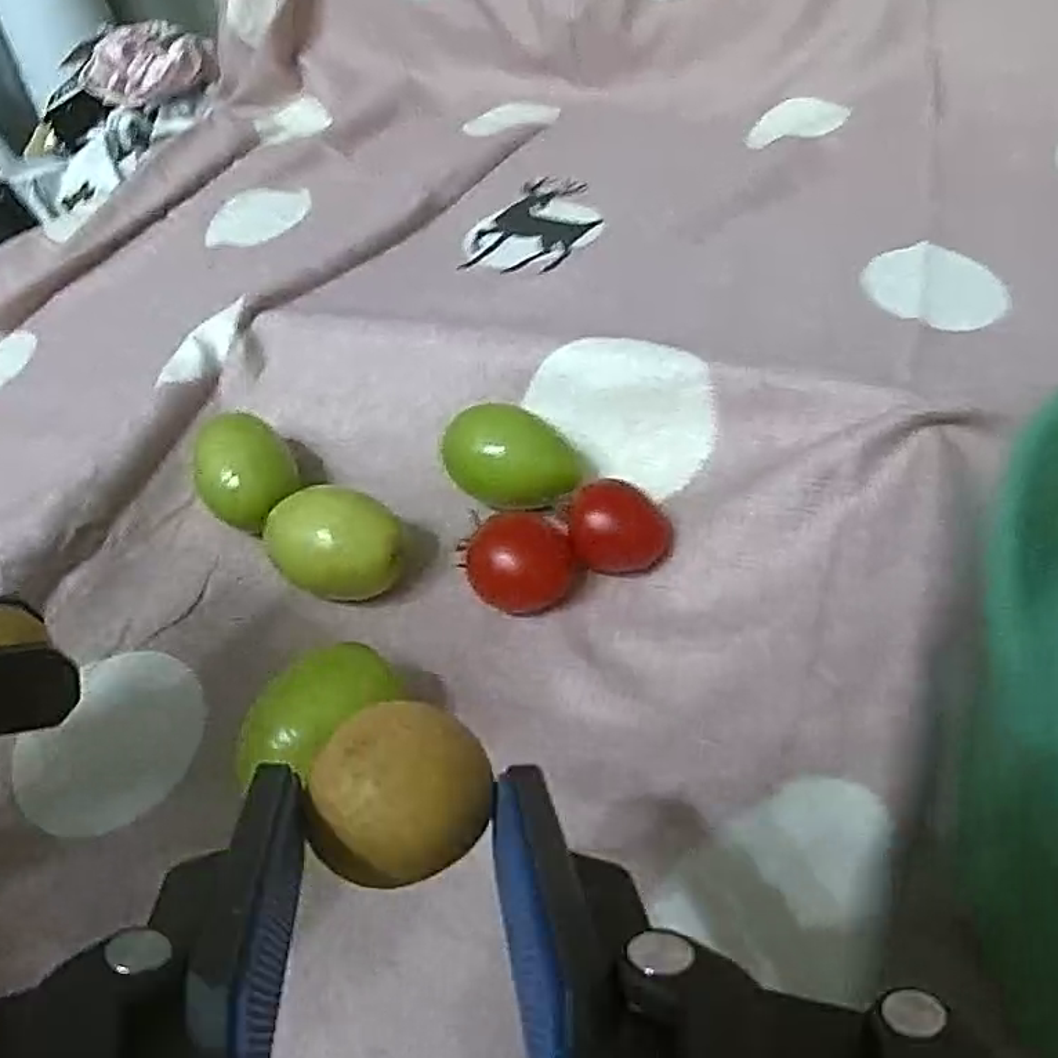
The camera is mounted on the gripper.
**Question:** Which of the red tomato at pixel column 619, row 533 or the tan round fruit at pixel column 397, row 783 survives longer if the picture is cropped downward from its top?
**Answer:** the tan round fruit

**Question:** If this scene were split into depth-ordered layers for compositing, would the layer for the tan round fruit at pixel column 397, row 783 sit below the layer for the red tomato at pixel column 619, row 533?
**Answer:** no

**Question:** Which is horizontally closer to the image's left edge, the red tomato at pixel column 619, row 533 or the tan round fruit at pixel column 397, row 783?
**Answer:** the tan round fruit

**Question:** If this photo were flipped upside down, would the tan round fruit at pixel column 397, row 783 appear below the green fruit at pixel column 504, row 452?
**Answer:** no

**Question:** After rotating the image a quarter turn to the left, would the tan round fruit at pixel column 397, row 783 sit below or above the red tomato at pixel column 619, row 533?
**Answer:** below

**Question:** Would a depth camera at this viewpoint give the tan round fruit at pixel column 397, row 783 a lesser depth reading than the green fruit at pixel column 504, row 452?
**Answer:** yes

